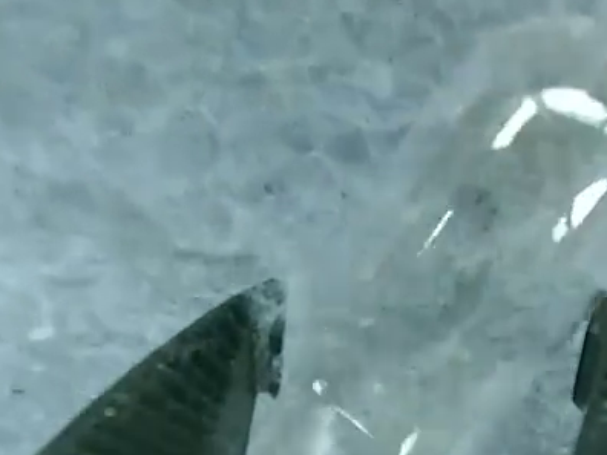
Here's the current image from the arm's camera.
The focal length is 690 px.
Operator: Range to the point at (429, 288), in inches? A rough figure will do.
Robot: 6 inches
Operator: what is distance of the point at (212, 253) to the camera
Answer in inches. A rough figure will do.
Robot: 6 inches
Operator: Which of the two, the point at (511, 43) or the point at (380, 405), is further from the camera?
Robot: the point at (380, 405)
